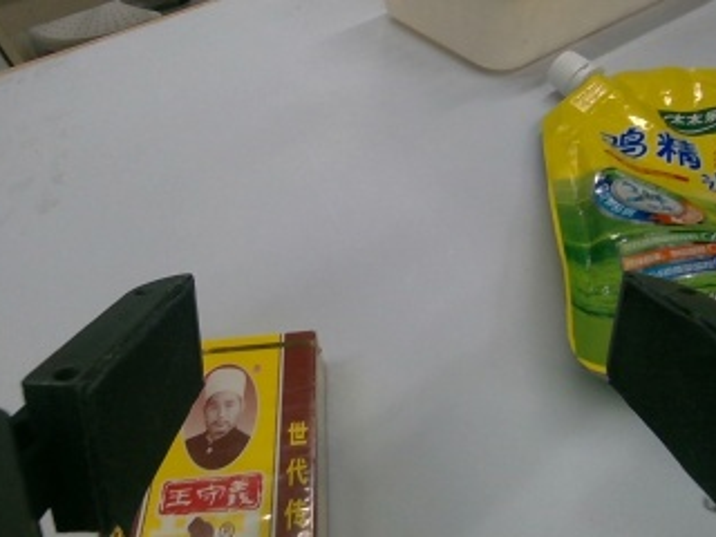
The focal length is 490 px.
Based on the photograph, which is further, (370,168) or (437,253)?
(370,168)

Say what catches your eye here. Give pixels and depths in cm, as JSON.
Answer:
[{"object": "pouch", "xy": [703, 211], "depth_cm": 18.5}, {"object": "box", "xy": [236, 470], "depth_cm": 13.5}]

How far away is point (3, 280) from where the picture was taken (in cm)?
22.3

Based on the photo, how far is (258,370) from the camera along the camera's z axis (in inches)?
6.11

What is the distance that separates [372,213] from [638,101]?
149 mm

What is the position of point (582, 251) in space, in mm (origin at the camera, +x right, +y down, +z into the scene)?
(81, -6, 176)

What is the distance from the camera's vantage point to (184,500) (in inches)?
5.17

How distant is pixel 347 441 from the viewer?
16.2 cm

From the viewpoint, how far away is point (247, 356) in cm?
15.9

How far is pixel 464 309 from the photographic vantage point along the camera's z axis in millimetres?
190

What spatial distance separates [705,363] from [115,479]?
8.6 cm

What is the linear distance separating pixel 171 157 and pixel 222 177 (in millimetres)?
40

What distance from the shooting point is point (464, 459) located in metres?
0.155

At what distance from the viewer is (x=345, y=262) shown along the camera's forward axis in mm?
211

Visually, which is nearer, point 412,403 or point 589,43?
point 412,403

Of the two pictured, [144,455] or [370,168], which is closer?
[144,455]

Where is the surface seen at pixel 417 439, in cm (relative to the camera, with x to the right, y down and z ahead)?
(1.9, 5.6, 16.0)
